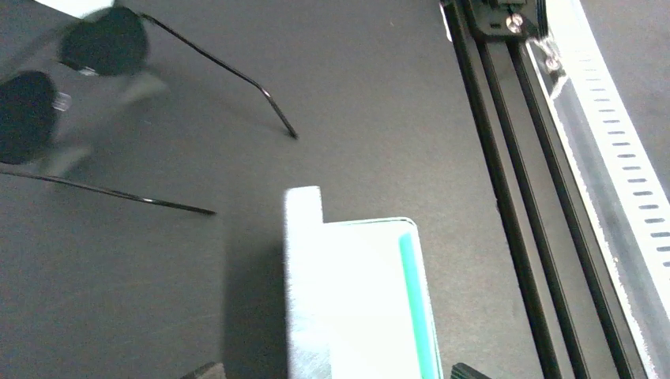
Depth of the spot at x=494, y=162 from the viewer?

Estimated at 27.2 centimetres.

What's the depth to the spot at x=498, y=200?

I'd say 26.2 centimetres.

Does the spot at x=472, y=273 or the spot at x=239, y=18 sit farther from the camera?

Looks like the spot at x=239, y=18.

